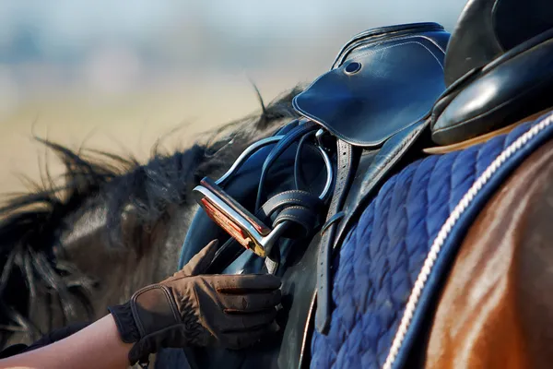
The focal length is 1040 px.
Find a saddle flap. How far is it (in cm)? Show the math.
Pixel: (378, 84)
Opposite edges: (319, 123), (448, 36)
Apparent size = √((448 - 319)² + (123 - 36)²) = 156 px
Actual size ≈ 19.0 cm
Distance = focal length × actual size / apparent size = 1040 × 19.0 / 156 = 126.7 cm
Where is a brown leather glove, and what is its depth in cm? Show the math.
Pixel: (197, 309)
Opposite edges: (116, 324), (278, 294)
Apparent size = √((278 - 116)² + (324 - 294)²) = 165 px
Actual size ≈ 18.9 cm
Distance = focal length × actual size / apparent size = 1040 × 18.9 / 165 = 119.1 cm
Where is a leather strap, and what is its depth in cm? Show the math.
Pixel: (328, 237)
Opposite edges: (317, 329), (347, 143)
Apparent size = √((347 - 317)² + (329 - 143)²) = 188 px
Actual size ≈ 21.0 cm
Distance = focal length × actual size / apparent size = 1040 × 21.0 / 188 = 116.2 cm
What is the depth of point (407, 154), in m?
1.108
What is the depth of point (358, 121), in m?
1.239
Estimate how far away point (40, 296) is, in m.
1.540
